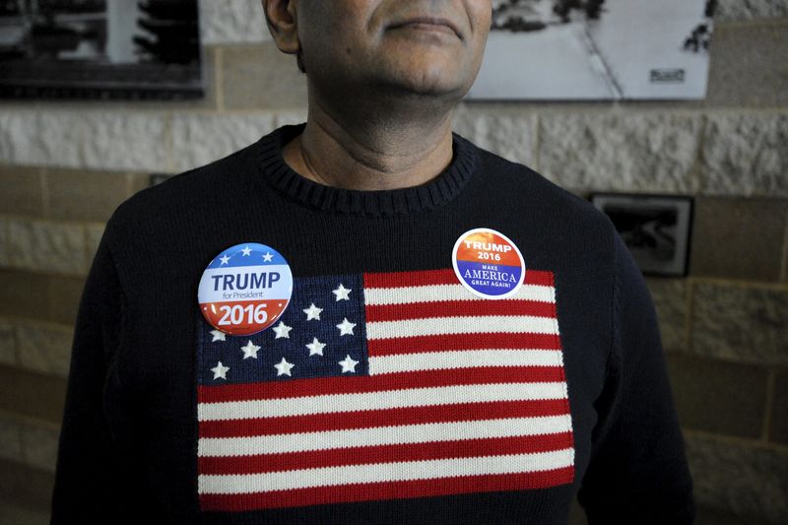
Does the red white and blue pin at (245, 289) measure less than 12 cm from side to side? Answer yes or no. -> Yes
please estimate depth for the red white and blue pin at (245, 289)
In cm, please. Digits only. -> 81.8
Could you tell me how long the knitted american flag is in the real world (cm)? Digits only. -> 28.5
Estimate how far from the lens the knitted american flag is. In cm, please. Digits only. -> 81.2
